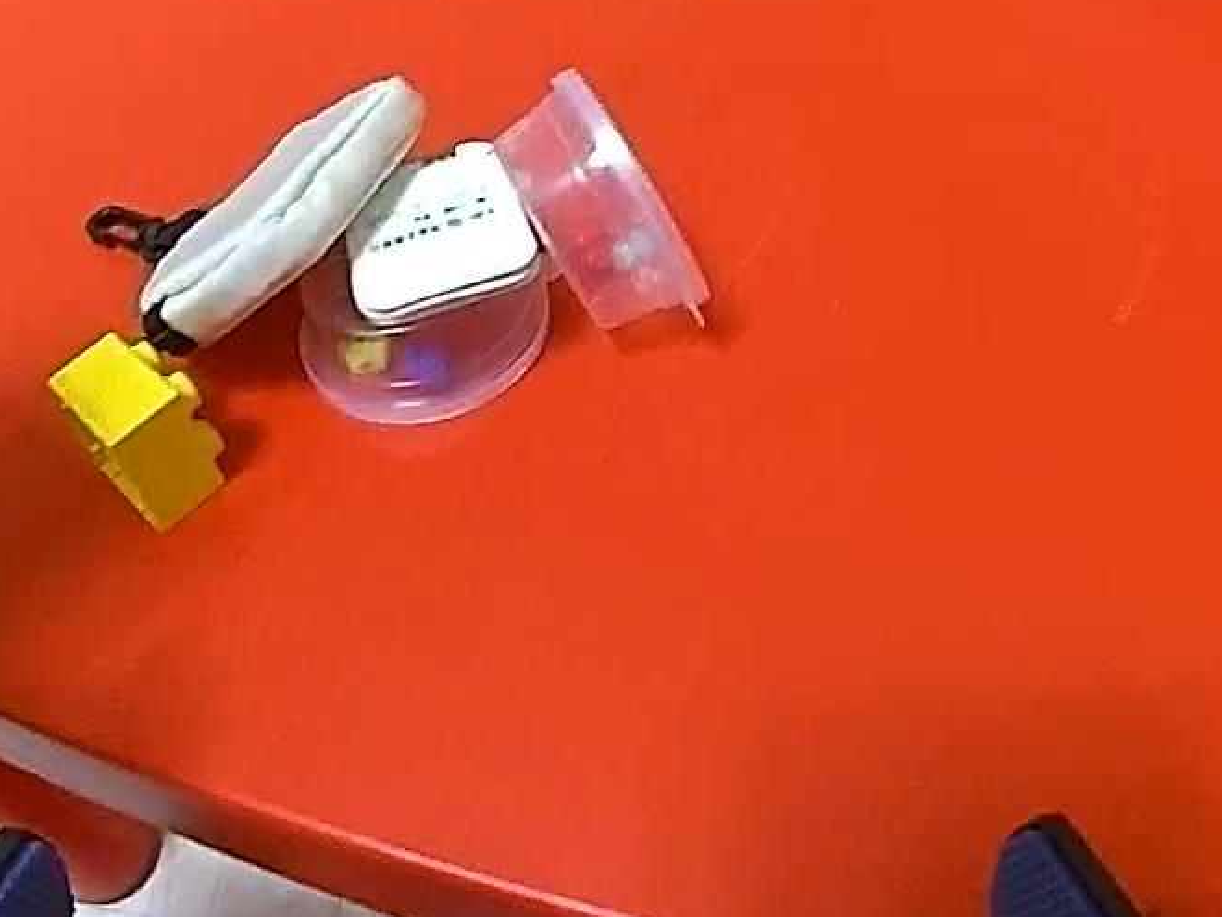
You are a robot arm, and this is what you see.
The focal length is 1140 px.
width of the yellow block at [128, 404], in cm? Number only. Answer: 2.7
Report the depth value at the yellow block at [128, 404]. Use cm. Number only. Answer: 23.0
